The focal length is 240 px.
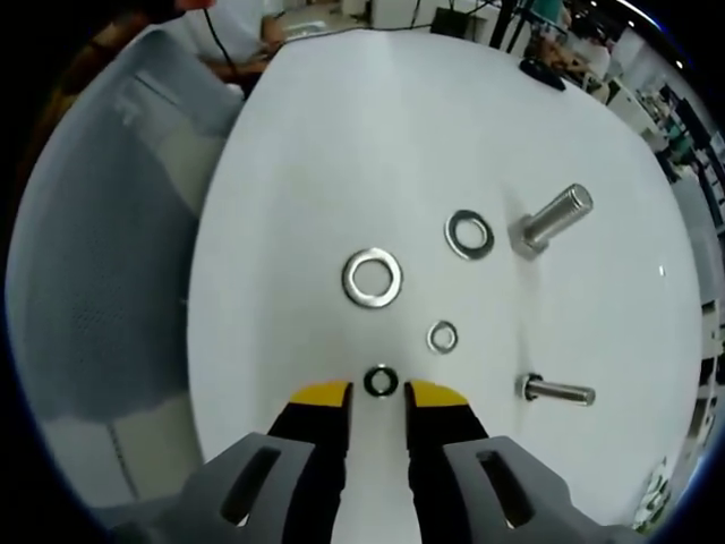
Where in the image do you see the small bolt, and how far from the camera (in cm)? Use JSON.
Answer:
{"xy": [559, 391], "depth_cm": 8.4}

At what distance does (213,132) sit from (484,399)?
332mm

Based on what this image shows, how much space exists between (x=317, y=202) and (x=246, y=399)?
5.35 inches

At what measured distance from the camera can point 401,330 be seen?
5.21 inches

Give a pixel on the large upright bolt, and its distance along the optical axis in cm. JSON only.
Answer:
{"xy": [551, 219], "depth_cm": 11.0}

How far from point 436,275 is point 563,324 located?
109 millimetres

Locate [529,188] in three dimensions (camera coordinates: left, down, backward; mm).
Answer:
(-135, -75, -161)

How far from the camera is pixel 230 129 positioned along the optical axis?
196 mm

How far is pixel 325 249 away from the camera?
0.144m

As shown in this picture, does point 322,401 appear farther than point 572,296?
No

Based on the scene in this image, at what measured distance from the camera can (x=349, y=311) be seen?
135mm

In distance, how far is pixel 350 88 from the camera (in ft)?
0.623

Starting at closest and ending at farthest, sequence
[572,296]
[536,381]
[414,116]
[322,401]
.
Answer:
[322,401] < [536,381] < [572,296] < [414,116]

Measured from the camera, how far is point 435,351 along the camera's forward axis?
5.09 inches

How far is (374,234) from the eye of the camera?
147mm

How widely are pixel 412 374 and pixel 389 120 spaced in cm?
19.6

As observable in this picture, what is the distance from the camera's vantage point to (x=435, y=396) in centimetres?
8.6

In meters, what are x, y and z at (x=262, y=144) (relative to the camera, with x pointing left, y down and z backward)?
(0.093, -0.114, -0.169)
